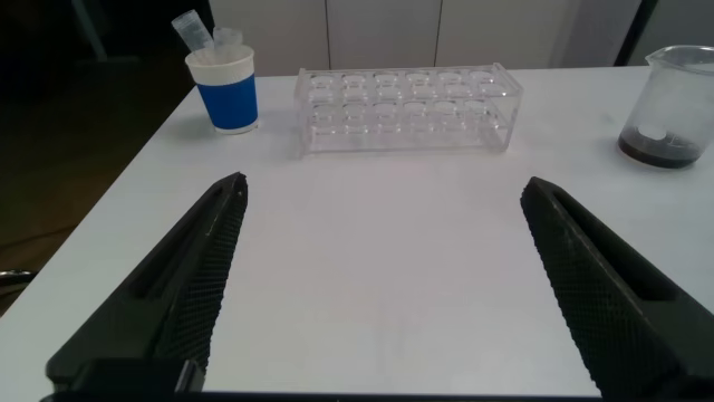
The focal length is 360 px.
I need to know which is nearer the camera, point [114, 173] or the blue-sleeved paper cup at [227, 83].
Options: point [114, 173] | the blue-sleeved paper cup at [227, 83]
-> the blue-sleeved paper cup at [227, 83]
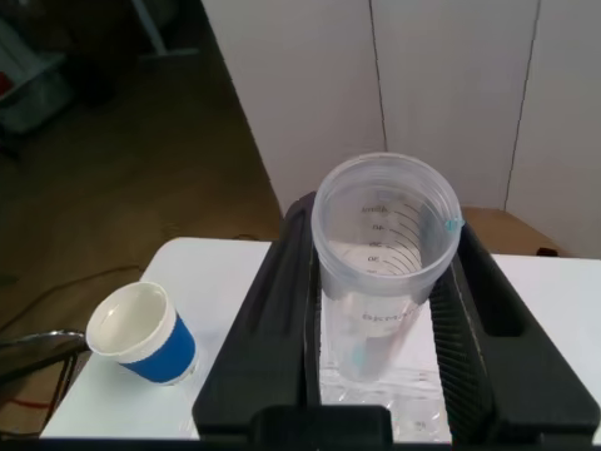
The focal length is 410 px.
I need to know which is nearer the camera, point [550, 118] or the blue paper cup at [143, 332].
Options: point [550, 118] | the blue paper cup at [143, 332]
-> the blue paper cup at [143, 332]
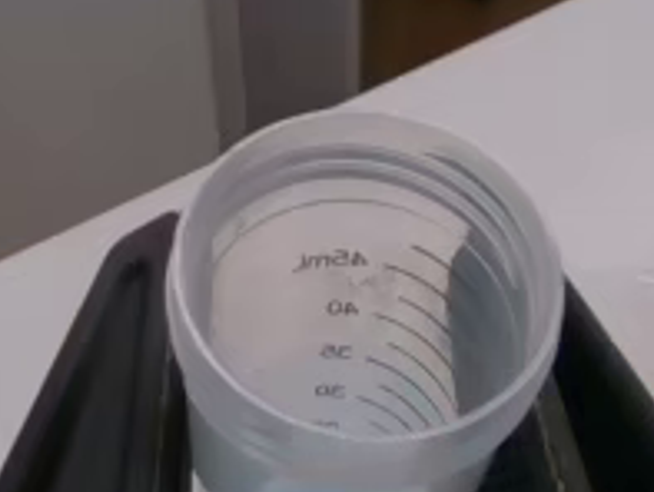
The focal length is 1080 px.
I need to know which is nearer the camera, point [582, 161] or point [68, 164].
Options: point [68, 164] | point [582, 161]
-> point [582, 161]
